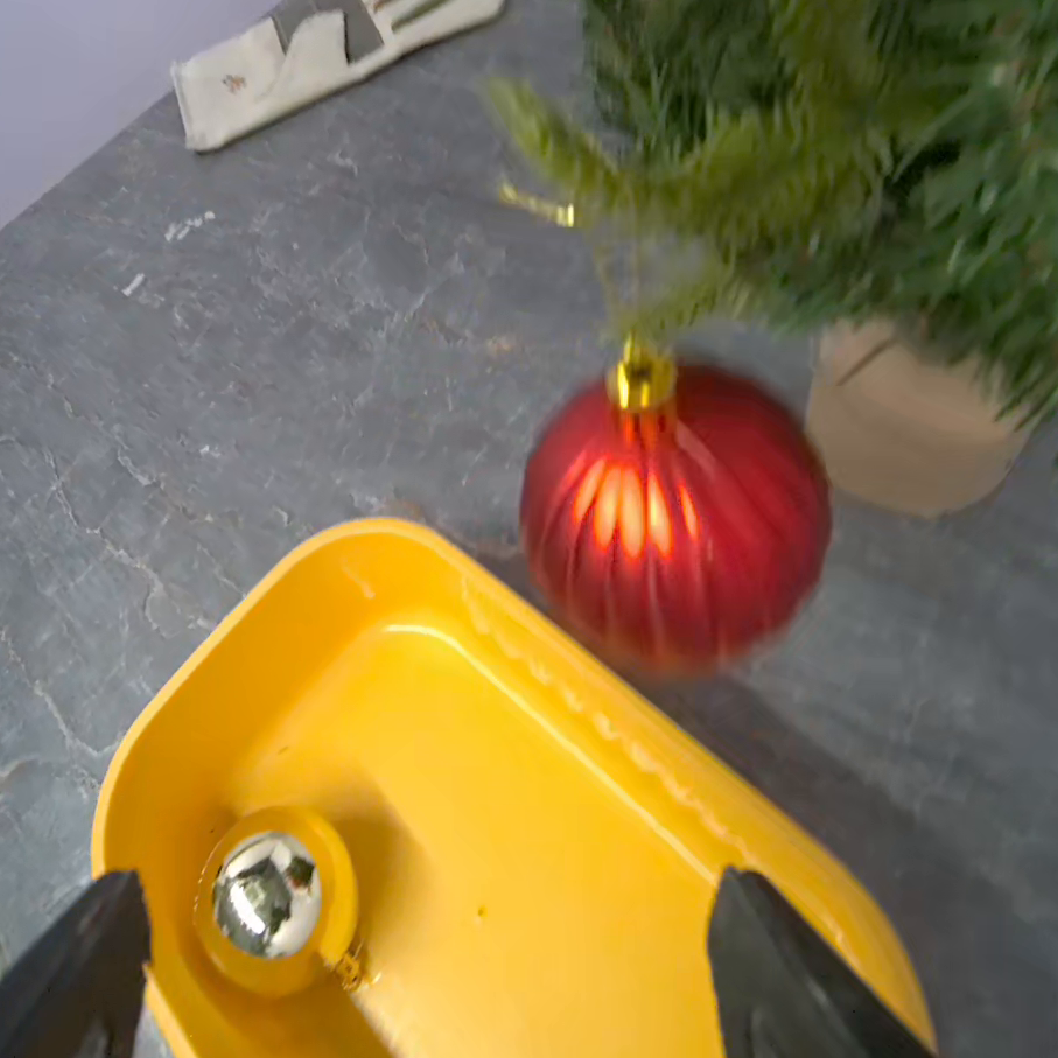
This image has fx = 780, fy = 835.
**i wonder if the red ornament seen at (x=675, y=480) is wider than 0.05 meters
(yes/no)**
Yes

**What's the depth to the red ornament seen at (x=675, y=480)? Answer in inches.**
7.0 inches

